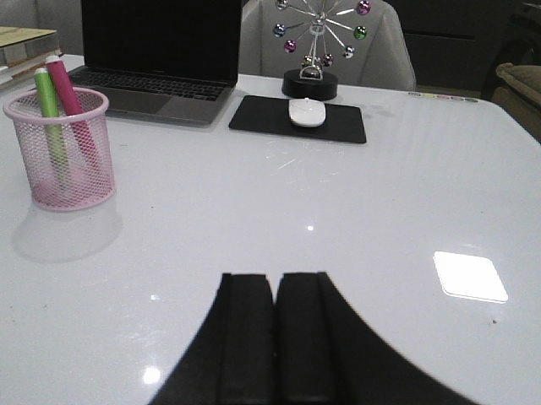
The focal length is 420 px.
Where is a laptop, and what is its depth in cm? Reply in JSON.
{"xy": [162, 56], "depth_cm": 78.6}
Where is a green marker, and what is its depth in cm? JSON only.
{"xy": [44, 83], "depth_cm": 40.8}
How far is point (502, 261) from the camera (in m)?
0.398
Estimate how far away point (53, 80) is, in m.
0.412
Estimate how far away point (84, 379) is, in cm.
26.5
